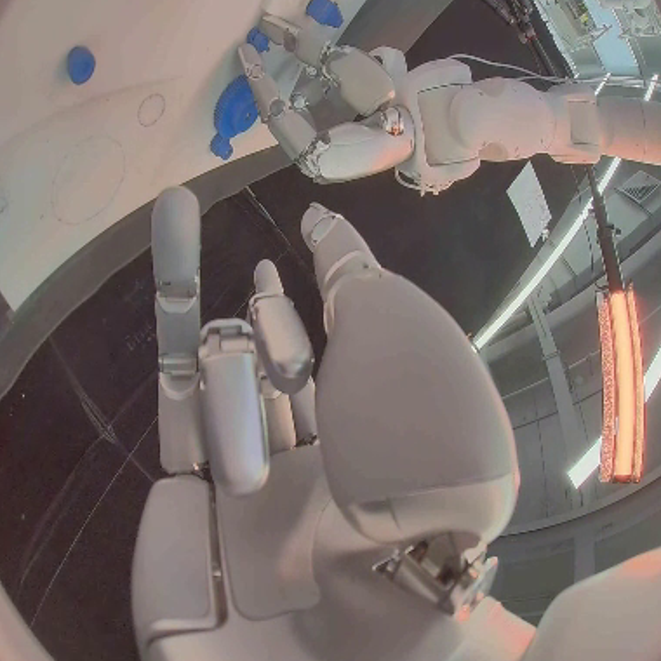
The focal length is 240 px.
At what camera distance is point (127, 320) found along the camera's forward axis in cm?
54.8

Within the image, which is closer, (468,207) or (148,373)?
(148,373)

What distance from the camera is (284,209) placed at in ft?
2.90

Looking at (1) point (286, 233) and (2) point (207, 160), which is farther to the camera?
(1) point (286, 233)

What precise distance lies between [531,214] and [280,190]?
1251 millimetres

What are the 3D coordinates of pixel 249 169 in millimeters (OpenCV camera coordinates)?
(-141, -219, 350)

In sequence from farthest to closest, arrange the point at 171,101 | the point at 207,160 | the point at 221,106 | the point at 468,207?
the point at 468,207 → the point at 207,160 → the point at 221,106 → the point at 171,101

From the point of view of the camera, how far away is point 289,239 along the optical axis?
0.93 metres

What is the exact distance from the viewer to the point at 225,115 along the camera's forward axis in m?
0.17

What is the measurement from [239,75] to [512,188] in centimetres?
125.1

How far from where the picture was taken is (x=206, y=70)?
4.92 inches

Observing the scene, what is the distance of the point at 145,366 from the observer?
1.867 ft

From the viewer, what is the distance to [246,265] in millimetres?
840

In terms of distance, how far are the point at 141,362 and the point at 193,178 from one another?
56.5cm

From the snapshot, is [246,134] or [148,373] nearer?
[246,134]

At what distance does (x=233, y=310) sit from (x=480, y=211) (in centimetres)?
108.6

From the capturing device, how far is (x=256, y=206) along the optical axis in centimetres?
87.7

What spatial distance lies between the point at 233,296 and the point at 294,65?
675 mm

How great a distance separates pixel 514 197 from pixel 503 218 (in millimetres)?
126

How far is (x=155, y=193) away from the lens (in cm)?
18.5

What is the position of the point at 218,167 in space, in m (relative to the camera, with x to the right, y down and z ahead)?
(-0.152, -0.171, 0.262)

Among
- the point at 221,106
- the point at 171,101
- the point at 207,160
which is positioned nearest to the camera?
the point at 171,101

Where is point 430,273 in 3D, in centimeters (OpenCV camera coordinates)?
(44.1, -19.5, 96.2)
